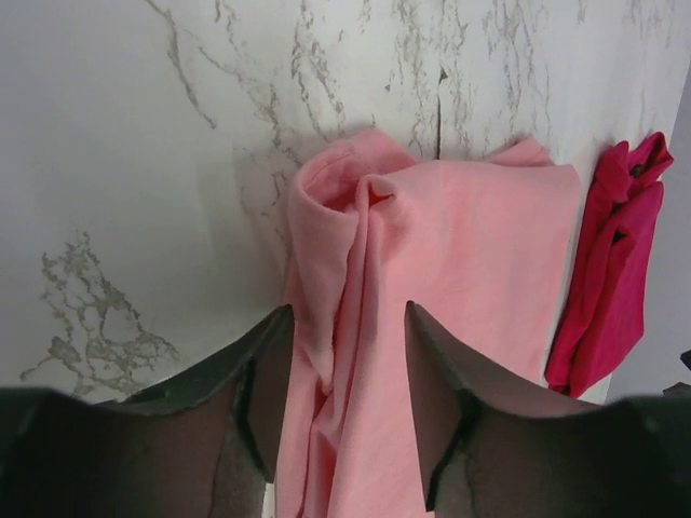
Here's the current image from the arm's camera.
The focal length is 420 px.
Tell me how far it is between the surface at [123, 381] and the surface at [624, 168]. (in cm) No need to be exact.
Roughly 39 cm
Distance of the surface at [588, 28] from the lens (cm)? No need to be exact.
Roughly 28 cm
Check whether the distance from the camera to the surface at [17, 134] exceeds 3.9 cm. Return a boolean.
True
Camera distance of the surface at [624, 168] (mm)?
Roughly 349 mm
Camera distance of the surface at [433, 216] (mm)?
Roughly 165 mm
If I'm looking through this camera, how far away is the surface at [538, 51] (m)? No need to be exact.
Roughly 0.24 m
